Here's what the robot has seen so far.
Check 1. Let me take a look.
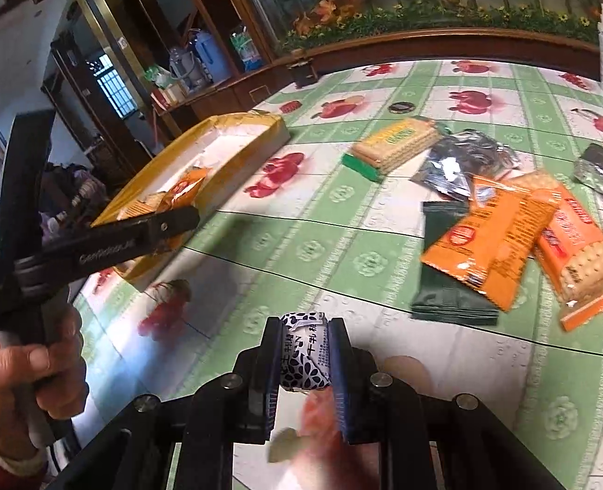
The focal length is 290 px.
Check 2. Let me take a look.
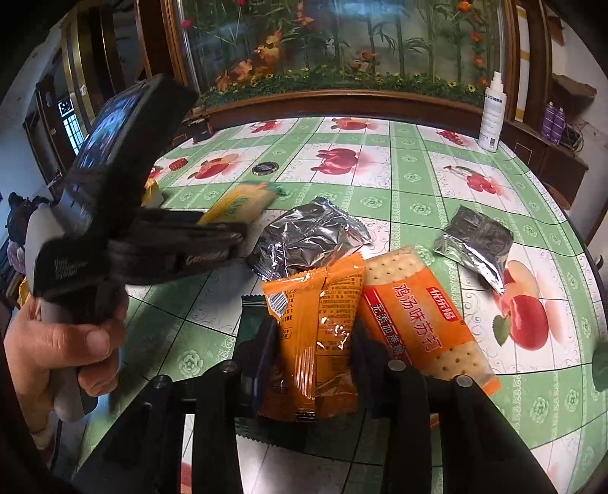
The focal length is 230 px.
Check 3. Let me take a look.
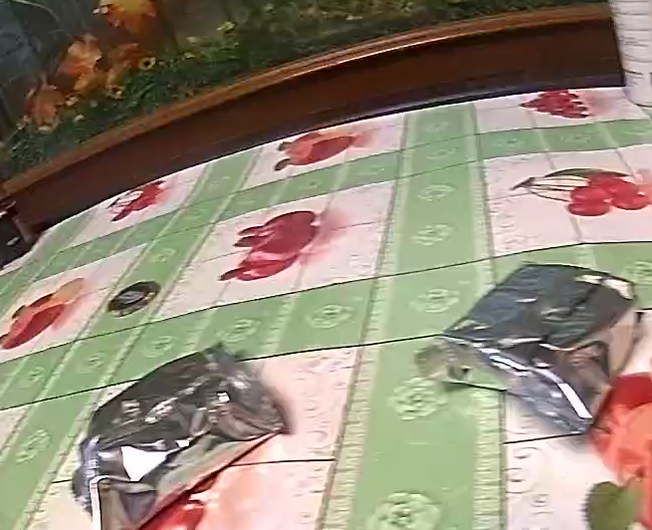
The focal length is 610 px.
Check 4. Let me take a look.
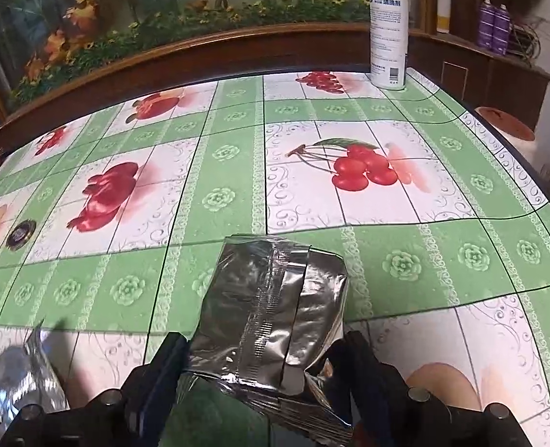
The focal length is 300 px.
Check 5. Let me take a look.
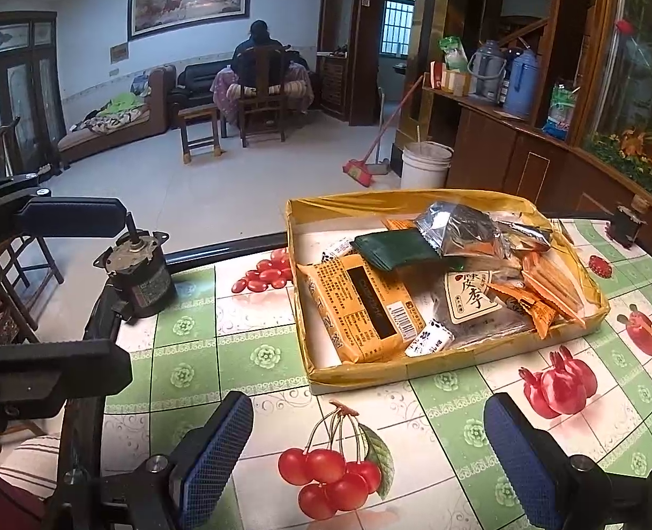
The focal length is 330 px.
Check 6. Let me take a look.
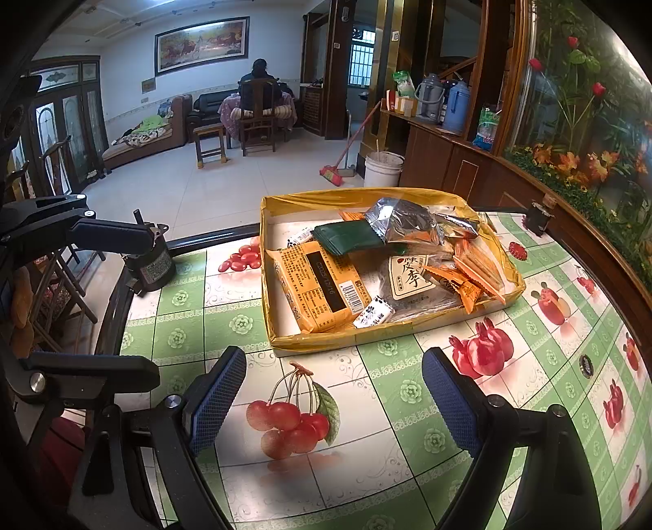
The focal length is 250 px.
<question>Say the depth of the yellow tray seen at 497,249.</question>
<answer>~284 mm.</answer>
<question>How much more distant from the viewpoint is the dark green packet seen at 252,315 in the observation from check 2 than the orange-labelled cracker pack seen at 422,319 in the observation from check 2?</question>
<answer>~31 mm.</answer>
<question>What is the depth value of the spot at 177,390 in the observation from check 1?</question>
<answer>~176 mm.</answer>
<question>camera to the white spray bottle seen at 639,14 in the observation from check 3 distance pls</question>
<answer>~416 mm.</answer>
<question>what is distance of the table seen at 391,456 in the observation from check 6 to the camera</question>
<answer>~150 mm.</answer>
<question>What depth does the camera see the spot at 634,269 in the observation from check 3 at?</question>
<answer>~260 mm.</answer>
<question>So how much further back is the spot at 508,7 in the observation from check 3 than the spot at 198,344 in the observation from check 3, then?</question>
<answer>~811 mm.</answer>
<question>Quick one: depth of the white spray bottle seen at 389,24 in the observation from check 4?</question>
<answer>~266 mm.</answer>
